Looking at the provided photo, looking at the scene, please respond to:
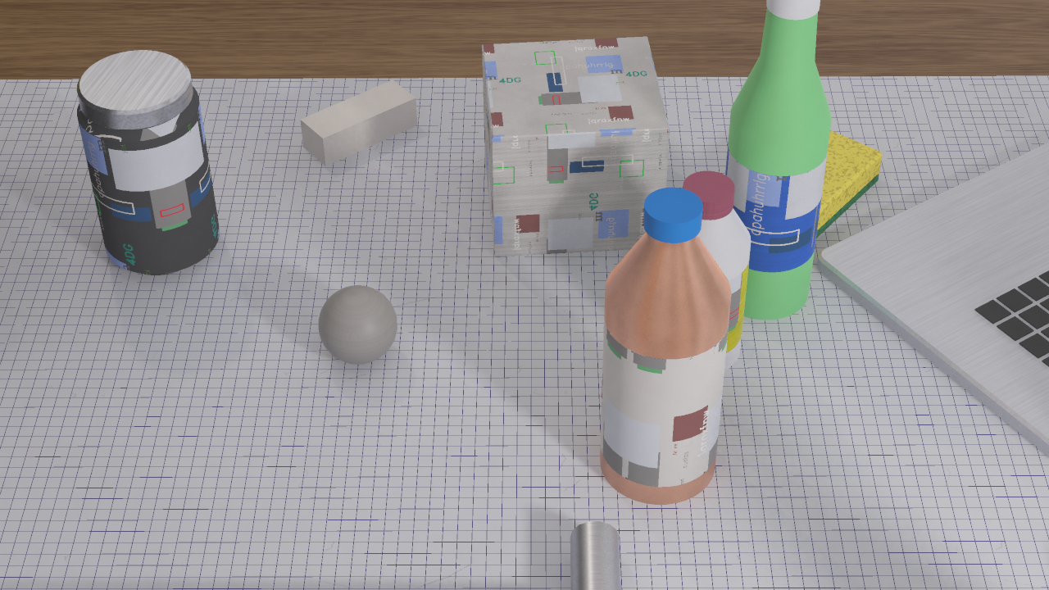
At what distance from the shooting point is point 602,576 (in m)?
0.932

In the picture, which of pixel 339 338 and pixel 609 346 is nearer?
pixel 609 346

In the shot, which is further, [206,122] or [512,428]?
[206,122]

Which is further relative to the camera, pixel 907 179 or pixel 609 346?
pixel 907 179

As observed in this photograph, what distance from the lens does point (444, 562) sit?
0.974 meters

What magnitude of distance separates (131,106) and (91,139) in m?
0.038

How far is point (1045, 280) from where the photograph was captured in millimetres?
1130

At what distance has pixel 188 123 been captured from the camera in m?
1.097

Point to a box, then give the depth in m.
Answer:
[571,143], 1.113 m

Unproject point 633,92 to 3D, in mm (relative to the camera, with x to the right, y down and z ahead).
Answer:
(71, -131, 1142)

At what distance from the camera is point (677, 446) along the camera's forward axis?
974 mm

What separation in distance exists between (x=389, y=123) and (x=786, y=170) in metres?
0.338

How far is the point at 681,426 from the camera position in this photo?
96.4 cm

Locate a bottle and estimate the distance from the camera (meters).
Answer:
[664, 356], 0.928 meters

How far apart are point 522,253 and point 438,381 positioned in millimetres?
130

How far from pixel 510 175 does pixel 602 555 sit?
11.33 inches

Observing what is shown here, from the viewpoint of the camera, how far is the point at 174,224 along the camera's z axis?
3.704 ft

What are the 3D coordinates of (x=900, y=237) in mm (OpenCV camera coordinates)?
(248, -38, 1165)

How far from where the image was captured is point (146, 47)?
9.449 ft
